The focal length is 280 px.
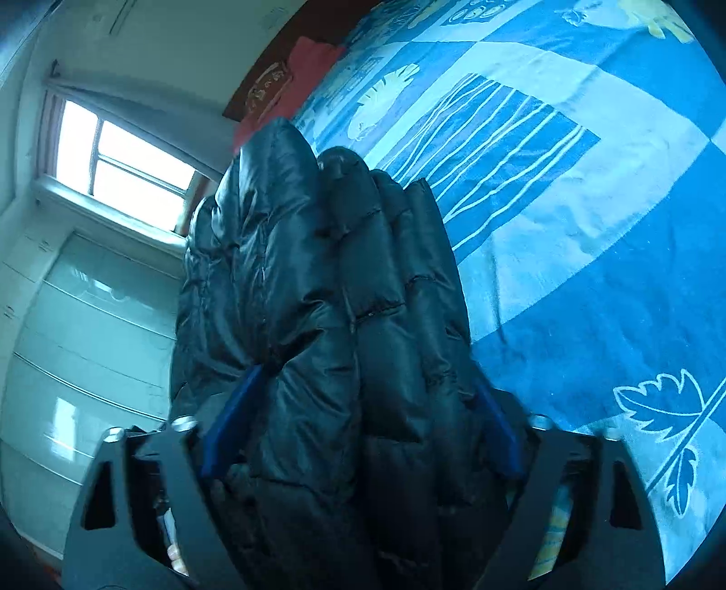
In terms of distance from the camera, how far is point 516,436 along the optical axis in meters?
0.063

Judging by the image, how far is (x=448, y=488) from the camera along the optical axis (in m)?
0.073

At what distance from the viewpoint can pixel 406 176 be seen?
0.180 m

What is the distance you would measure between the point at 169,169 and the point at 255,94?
1.136 m

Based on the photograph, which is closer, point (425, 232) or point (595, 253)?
point (595, 253)

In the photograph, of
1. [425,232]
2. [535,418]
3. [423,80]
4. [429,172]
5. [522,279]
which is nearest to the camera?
[535,418]

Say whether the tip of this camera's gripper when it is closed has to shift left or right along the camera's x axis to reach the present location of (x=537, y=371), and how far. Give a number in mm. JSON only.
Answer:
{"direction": "right", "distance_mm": 58}

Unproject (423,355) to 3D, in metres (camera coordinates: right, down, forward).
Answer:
(0.021, 0.021, 0.092)

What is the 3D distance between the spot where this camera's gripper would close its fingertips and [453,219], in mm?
87

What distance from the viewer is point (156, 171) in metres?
1.584

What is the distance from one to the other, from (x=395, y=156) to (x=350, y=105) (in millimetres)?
226

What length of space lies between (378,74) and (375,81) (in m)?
0.026

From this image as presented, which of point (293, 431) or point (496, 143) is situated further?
point (496, 143)

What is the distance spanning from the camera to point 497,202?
0.115 metres

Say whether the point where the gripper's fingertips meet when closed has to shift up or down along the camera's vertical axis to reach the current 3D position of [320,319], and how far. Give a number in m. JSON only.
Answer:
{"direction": "up", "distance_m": 0.028}

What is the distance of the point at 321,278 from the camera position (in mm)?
99

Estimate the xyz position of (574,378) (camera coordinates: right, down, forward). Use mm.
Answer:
(68, 27, 68)

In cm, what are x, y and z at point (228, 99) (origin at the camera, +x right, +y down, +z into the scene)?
(-80.3, -116.8, 123.0)

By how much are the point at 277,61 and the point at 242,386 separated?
1656mm

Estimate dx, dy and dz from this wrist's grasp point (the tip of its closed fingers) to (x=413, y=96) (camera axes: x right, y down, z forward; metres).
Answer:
(0.045, -0.218, 0.078)

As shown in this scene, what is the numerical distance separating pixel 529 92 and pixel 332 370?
177 mm

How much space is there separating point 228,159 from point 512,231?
1827 mm

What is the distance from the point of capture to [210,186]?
5.514 feet

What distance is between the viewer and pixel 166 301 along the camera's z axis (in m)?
2.027

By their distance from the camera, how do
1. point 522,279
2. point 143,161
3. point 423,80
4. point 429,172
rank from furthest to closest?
point 143,161
point 423,80
point 429,172
point 522,279

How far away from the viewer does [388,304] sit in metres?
0.096

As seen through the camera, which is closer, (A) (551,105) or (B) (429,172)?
(A) (551,105)
